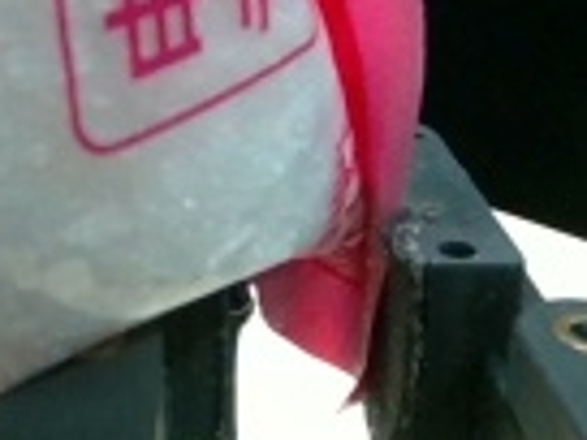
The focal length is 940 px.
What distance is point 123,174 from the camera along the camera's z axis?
0.227 ft

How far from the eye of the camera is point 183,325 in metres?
0.080

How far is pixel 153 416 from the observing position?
0.067 metres

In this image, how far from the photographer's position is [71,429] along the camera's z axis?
0.213 ft

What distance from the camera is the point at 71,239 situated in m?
0.069

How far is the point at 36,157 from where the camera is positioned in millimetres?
65

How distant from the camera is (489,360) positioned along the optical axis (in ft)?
0.270

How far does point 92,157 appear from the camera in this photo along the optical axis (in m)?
0.067

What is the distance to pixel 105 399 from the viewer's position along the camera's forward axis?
0.068 m
